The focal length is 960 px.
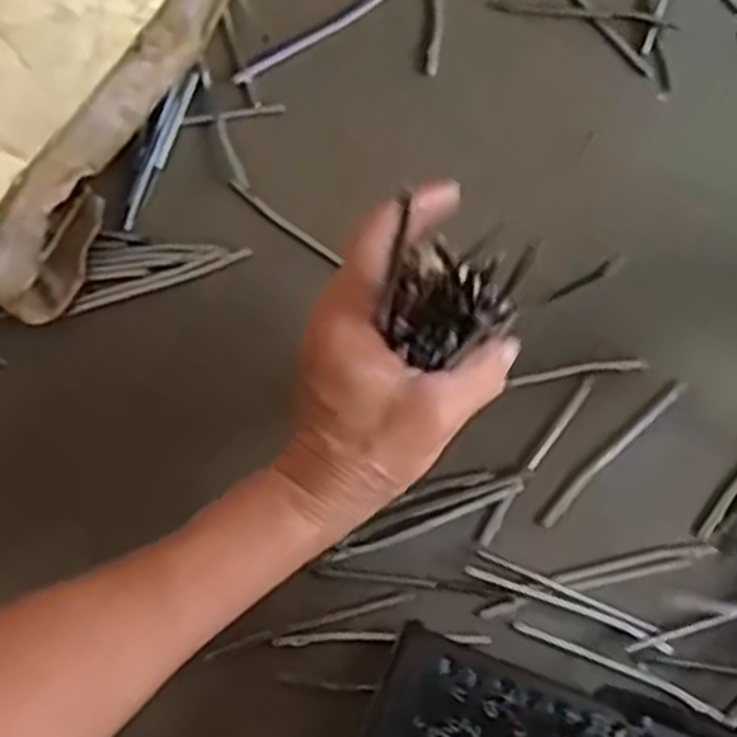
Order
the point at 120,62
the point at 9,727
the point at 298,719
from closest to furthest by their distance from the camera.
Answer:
1. the point at 9,727
2. the point at 298,719
3. the point at 120,62

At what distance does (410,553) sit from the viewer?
472 millimetres

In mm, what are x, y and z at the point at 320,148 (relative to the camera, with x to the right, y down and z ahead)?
(-26, -122, 536)

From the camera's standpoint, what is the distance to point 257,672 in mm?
459

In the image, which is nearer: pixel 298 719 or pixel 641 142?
pixel 298 719

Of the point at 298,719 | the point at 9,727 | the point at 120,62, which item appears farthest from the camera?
the point at 120,62

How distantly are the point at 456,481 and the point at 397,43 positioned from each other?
0.835ft

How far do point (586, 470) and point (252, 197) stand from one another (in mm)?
232

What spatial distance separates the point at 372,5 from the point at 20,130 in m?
0.211

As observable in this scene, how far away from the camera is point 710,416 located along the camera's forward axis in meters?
0.492

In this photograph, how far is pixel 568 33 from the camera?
546mm

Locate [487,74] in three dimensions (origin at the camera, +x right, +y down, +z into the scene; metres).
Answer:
(0.067, -0.166, 0.544)

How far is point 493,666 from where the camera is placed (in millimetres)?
389

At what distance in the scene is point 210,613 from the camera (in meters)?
0.376

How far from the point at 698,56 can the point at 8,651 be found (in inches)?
18.18

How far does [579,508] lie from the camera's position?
481 mm

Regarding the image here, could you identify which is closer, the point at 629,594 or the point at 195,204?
the point at 629,594

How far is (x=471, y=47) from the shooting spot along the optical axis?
546mm

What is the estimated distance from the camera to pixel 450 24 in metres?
0.550

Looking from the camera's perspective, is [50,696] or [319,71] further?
[319,71]

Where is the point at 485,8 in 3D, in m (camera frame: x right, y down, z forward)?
(0.067, -0.207, 0.553)

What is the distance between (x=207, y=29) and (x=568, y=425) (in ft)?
0.938

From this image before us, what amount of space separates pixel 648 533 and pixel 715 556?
0.033 meters
